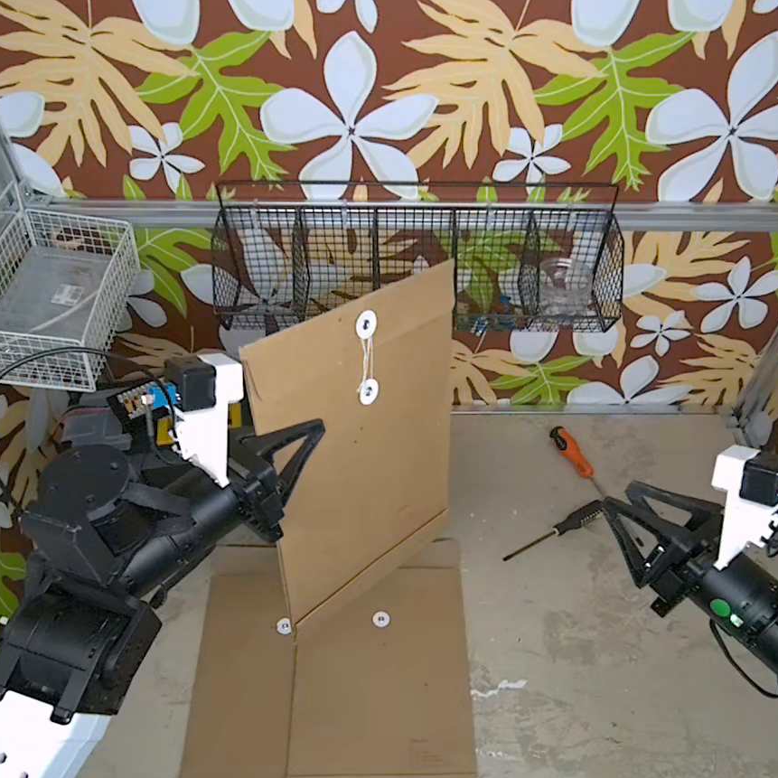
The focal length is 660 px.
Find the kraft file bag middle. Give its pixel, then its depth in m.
(381, 707), 0.889 m
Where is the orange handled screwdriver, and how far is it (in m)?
(571, 452), 1.140 m
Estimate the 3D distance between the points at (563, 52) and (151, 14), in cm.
49.0
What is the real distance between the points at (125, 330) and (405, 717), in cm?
78.2
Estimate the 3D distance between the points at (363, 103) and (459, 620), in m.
0.711
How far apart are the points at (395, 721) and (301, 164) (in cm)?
76.4
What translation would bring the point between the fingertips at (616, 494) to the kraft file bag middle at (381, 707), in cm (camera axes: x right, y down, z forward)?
-21.7, 29.5, 29.5
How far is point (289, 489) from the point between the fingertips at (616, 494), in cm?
28.9
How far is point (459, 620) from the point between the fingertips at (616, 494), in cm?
43.6
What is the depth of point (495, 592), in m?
1.010
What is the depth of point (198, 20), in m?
0.775
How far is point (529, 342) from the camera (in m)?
1.167
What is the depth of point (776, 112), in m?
0.859
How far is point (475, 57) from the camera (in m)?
0.801
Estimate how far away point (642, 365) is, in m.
1.188
